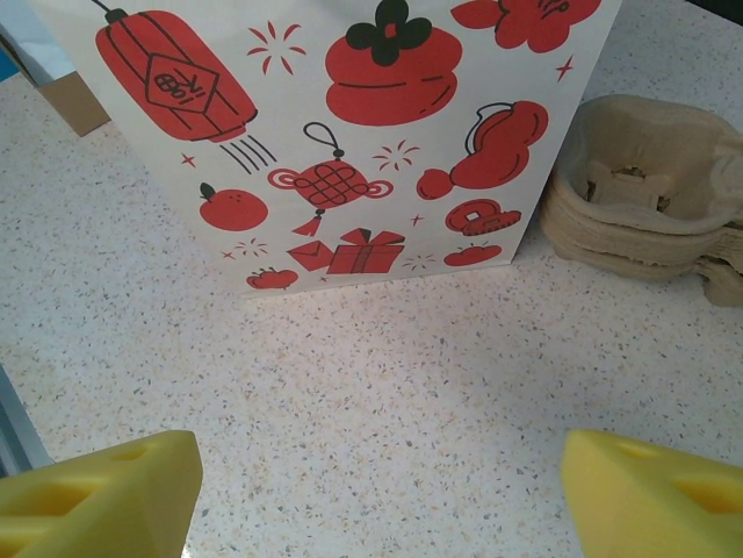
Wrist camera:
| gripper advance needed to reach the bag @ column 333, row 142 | 15.1 cm. |
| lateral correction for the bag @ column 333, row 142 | Left. |
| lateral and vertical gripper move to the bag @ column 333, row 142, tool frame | 2.0 cm to the left / 3.8 cm up. |
